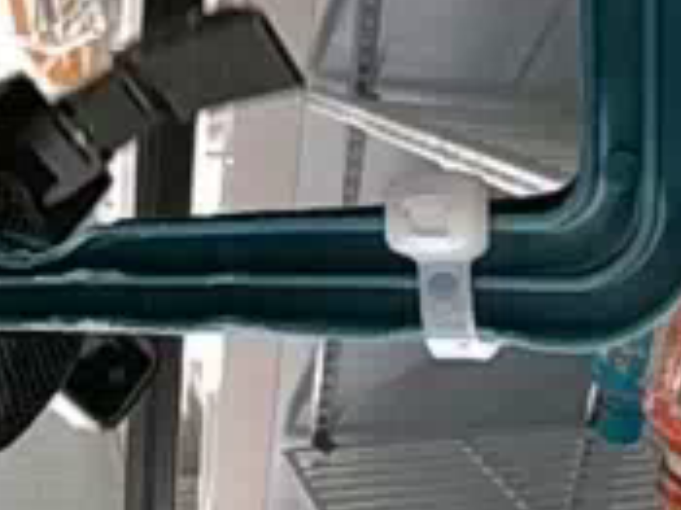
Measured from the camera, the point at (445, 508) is 61.7 centimeters away.
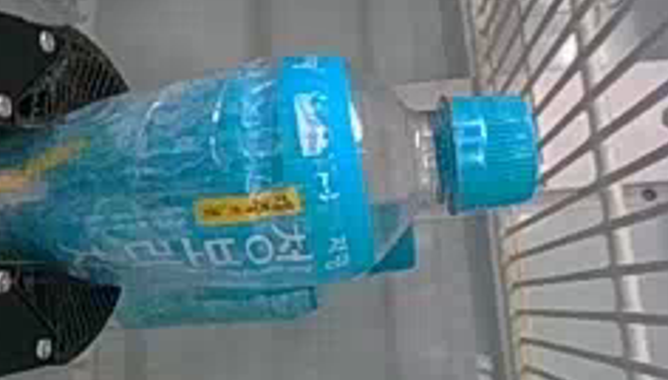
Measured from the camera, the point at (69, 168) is 13.9 centimeters away.
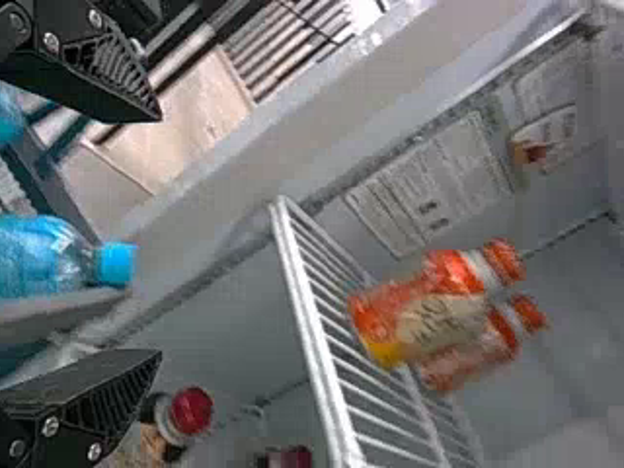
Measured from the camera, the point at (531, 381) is 49.8 centimeters away.
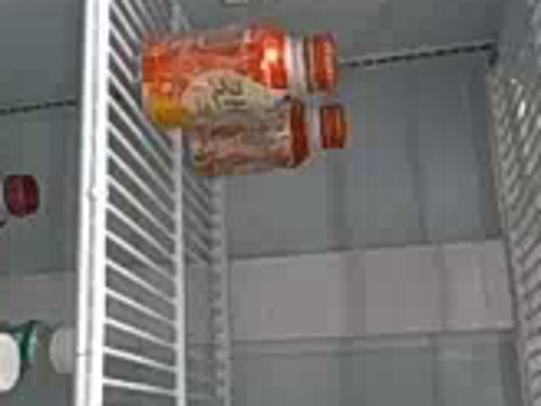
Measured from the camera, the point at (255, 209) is 74.7 centimeters away.
